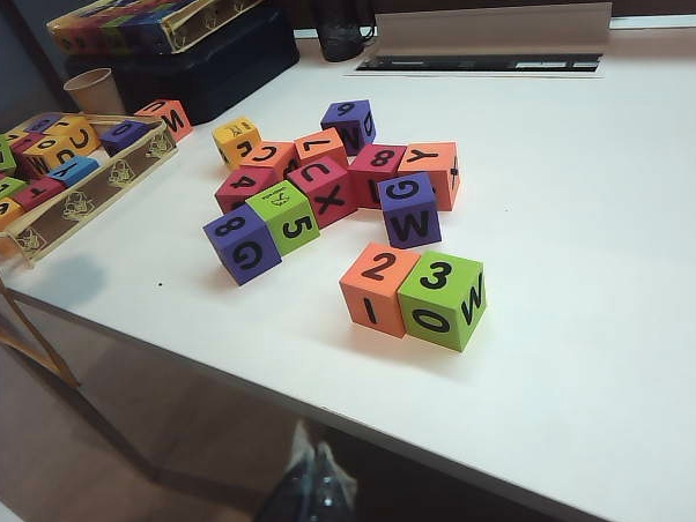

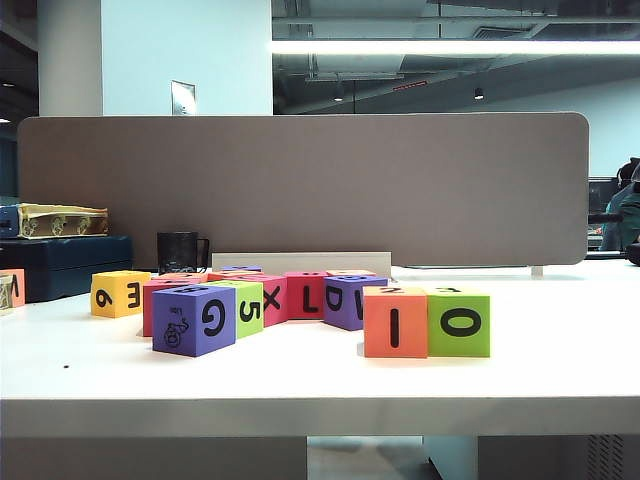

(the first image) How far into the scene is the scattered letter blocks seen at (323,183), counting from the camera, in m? 0.540
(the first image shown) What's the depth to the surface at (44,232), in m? 0.651
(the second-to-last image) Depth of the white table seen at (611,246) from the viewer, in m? 0.450
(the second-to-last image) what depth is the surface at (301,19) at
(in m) 1.000
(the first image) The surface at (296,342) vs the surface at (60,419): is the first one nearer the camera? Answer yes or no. yes
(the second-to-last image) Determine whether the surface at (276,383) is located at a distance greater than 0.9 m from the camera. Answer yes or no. no
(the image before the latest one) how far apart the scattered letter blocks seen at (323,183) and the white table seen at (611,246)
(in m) 0.277
